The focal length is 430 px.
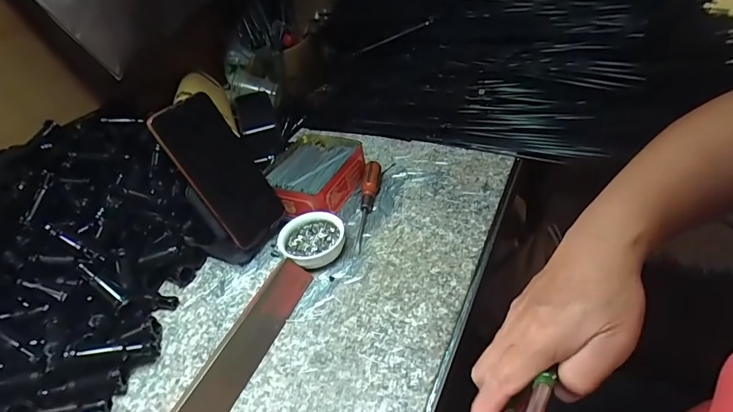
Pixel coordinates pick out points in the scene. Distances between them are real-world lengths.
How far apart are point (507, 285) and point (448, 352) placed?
0.599 metres

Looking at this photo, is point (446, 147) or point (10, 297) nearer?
point (10, 297)

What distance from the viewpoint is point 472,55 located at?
667 millimetres

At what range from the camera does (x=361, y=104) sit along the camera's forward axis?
2.362 feet

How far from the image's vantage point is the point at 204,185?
0.520 m

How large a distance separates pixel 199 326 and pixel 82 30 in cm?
40.3

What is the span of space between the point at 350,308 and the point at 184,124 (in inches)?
10.66

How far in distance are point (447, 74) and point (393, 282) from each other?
385 mm

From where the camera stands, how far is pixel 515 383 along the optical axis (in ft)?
0.875

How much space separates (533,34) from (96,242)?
0.628 meters

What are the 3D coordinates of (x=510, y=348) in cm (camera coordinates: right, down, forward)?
(9.4, 9.3, 27.9)

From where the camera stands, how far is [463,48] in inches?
26.85

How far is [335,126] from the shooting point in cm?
70.3

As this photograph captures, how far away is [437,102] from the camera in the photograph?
26.05 inches

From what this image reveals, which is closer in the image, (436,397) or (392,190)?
(436,397)

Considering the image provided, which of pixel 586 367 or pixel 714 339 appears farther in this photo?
pixel 714 339

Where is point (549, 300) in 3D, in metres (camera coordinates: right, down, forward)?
(0.117, 0.061, 0.274)

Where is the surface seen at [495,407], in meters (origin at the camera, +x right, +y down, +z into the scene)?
(0.083, 0.129, 0.274)

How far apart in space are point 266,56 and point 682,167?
66.6 centimetres

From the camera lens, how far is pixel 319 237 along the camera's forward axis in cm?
49.0

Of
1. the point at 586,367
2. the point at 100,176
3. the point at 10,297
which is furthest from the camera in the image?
the point at 100,176

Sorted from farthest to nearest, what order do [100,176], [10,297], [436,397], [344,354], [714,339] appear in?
1. [714,339]
2. [100,176]
3. [10,297]
4. [344,354]
5. [436,397]

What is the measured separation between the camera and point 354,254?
47.7cm
